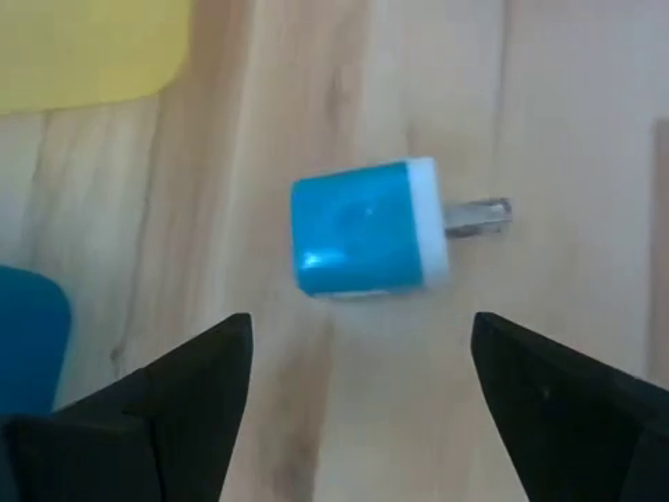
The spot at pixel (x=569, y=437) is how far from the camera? About 2.8 inches.
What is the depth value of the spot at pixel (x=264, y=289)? The depth is 6.2 inches.
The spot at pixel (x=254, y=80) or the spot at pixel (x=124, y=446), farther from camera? It would be the spot at pixel (x=254, y=80).
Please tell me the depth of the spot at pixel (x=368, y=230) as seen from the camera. Its depth is about 4.6 inches.
